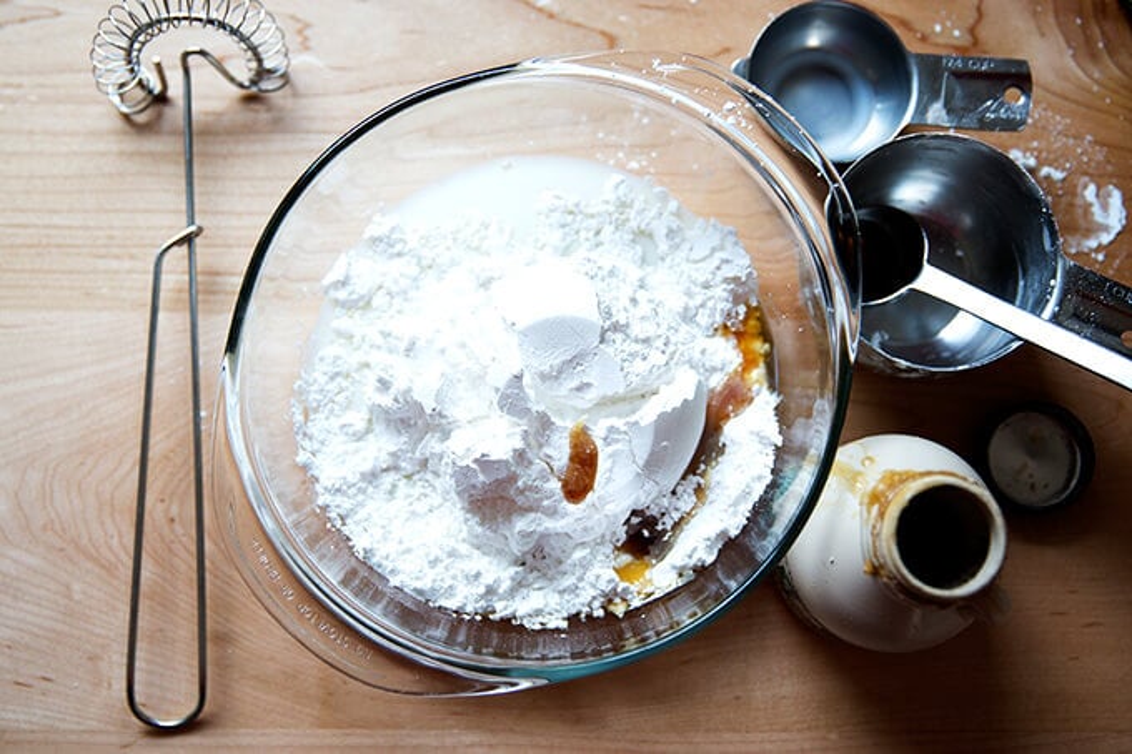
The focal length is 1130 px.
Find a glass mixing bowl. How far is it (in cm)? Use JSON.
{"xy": [453, 138], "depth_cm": 43.5}
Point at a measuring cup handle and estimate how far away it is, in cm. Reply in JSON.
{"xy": [973, 92], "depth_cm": 43.6}
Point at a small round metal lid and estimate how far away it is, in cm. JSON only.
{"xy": [1039, 456], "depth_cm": 44.2}
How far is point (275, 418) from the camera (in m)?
0.422
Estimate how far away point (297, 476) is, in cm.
41.9
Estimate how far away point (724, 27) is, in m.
0.449
